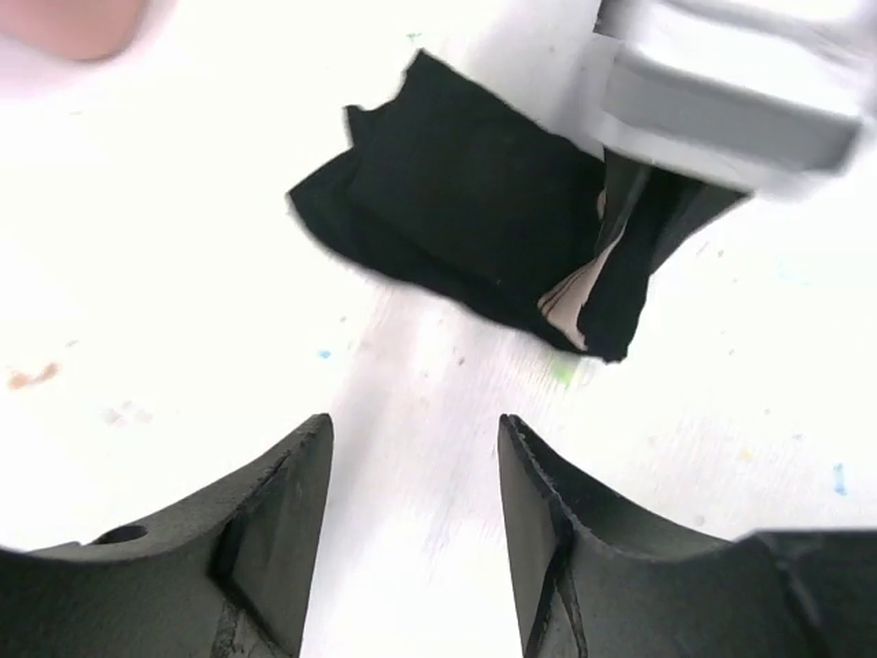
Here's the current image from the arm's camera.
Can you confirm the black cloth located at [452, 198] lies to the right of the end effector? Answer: Yes.
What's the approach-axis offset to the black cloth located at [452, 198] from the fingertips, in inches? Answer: 5.2 inches forward.
